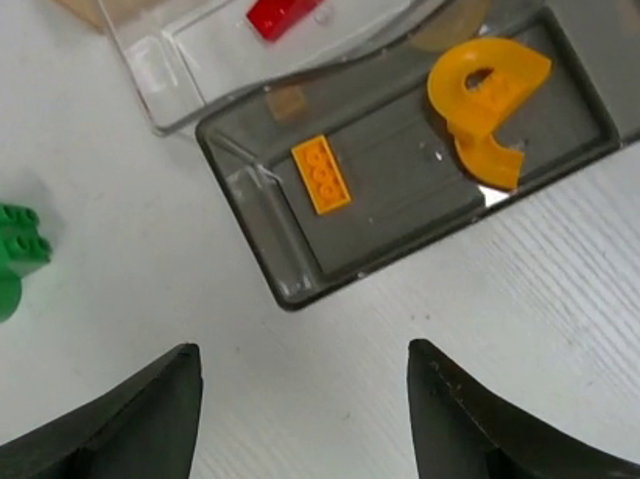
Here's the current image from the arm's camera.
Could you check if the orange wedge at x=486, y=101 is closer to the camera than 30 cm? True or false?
true
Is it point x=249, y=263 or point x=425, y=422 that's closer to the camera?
The nearer one is point x=425, y=422.
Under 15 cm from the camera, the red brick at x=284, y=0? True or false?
false
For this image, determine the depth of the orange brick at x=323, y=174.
About 28.0 cm.
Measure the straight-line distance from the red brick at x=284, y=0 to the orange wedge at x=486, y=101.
About 10.0 cm apart.
